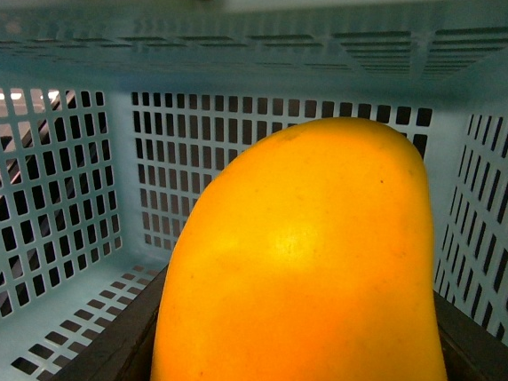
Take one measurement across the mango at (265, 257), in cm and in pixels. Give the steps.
Real span ≈ 5.3 cm
Opposite edges: (172, 257), (432, 257)
Span in pixels = 432 − 172 = 260 px
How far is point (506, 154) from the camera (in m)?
0.16
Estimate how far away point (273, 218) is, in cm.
6.6
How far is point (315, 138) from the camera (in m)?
0.07
